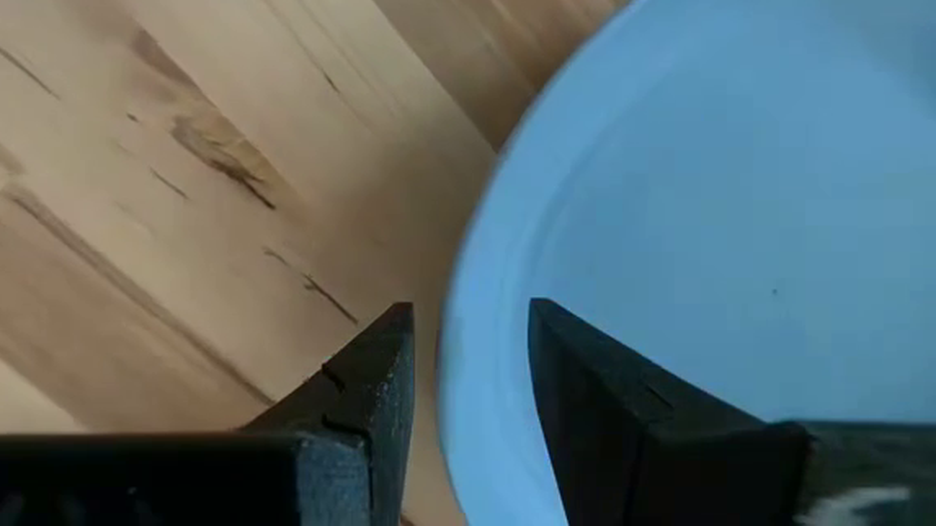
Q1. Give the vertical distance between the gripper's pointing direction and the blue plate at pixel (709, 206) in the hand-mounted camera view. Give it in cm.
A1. up: 1.4 cm

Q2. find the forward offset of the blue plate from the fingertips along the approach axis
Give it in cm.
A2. approx. 3.7 cm

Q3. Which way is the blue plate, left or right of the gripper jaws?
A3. right

